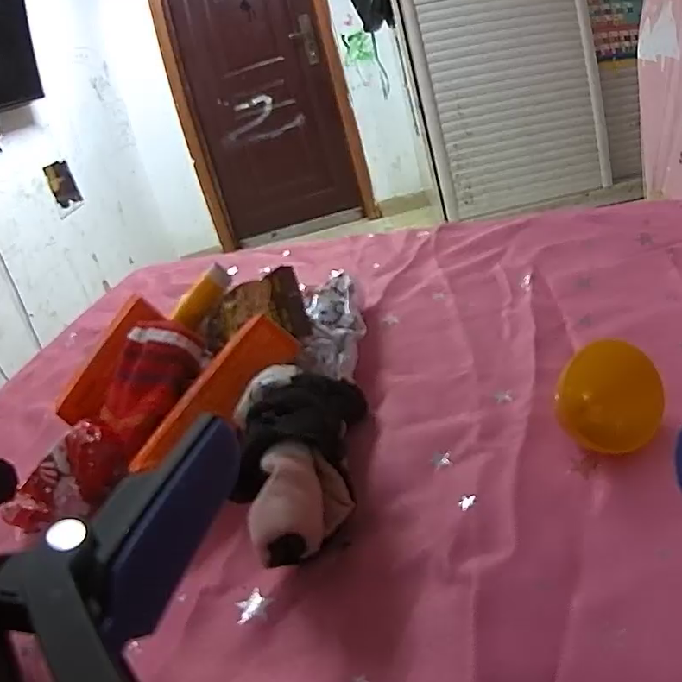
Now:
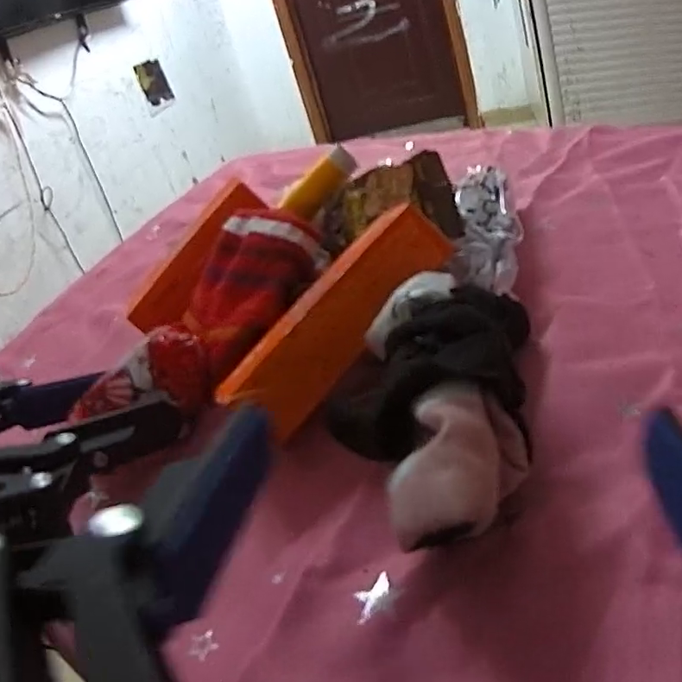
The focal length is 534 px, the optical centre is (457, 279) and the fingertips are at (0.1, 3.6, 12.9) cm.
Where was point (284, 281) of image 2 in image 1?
[175, 379]
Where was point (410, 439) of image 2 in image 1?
[260, 484]
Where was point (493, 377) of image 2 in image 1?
[313, 438]
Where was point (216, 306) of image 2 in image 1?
[125, 401]
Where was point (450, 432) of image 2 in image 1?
[279, 474]
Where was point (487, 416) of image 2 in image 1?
[313, 465]
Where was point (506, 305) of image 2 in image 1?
[339, 387]
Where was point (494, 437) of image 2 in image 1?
[317, 479]
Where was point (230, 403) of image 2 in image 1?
[140, 469]
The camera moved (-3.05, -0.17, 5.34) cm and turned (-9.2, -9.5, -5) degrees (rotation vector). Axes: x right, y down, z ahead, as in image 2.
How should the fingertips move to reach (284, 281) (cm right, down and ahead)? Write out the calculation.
Match in image 1: (175, 379)
Lens distortion: too large to triangulate
Estimated depth ≈ 19.0 cm
Right of the camera ≈ -6.4 cm
Down from the camera ≈ 0.1 cm
Offset = (right, down, depth) − fingertips = (-6.4, 0.1, 19.0) − (0.1, 3.6, 12.9) = (-6.5, -3.5, 6.1) cm
Between the fingers? no
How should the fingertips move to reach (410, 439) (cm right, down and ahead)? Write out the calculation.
Match in image 1: (260, 484)
Lens distortion: too large to triangulate
Estimated depth ≈ 12.4 cm
Right of the camera ≈ -1.1 cm
Down from the camera ≈ 3.9 cm
Offset = (right, down, depth) − fingertips = (-1.1, 3.9, 12.4) − (0.1, 3.6, 12.9) = (-1.2, 0.3, -0.5) cm
Between the fingers? yes
